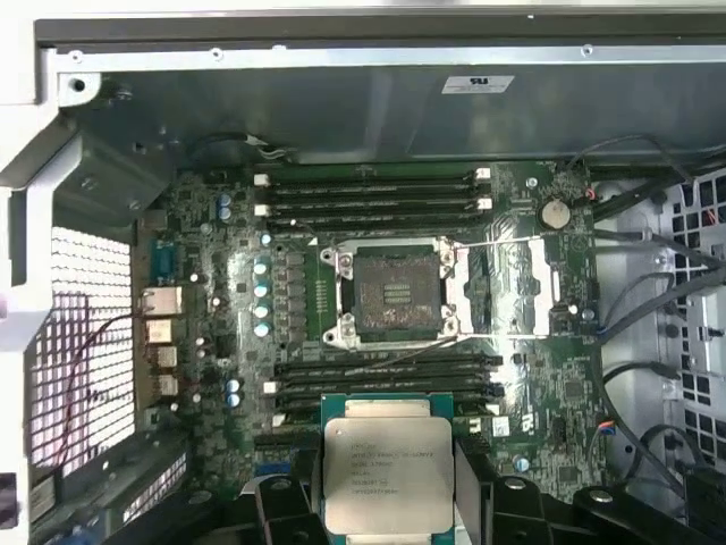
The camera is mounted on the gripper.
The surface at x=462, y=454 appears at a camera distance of 5.2 in.
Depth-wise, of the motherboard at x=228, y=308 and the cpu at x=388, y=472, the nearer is the cpu.
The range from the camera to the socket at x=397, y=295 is 12.2 in.
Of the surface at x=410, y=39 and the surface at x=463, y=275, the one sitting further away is the surface at x=463, y=275.
